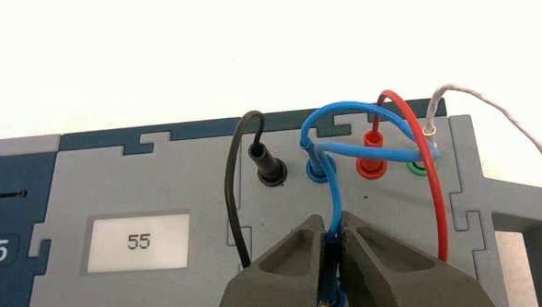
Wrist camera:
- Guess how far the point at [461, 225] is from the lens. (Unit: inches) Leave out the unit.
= 6.2
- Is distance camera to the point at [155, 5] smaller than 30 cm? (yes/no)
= no
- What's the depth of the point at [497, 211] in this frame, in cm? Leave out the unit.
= 15.7
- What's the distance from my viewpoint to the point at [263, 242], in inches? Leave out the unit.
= 6.9
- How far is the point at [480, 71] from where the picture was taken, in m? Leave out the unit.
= 0.271
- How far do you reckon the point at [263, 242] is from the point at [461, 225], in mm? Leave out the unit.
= 86
